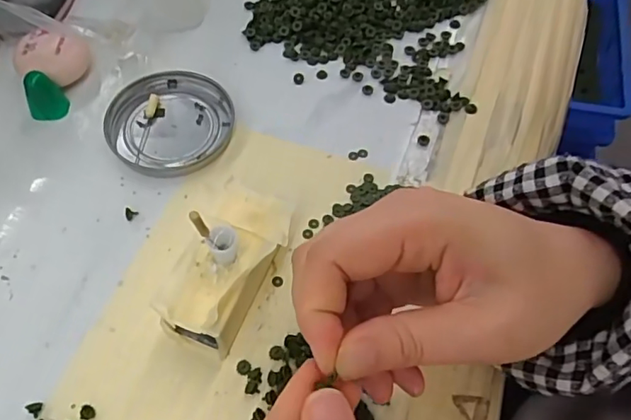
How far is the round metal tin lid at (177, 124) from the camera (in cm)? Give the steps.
Edge pixels: (103, 124), (235, 124)
Actual span ≈ 8.3 cm
Span in the image = 235 - 103 = 132 px
Focal length ≈ 540 px
Distance from the camera = focal length * actual span / span in the image = 540 * 8.3 / 132 = 34.0 cm
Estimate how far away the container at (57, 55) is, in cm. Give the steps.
Edge pixels: (13, 59), (92, 59)
Actual span ≈ 5.2 cm
Span in the image = 92 - 13 = 79 px
Distance from the camera = focal length * actual span / span in the image = 540 * 5.2 / 79 = 35.5 cm
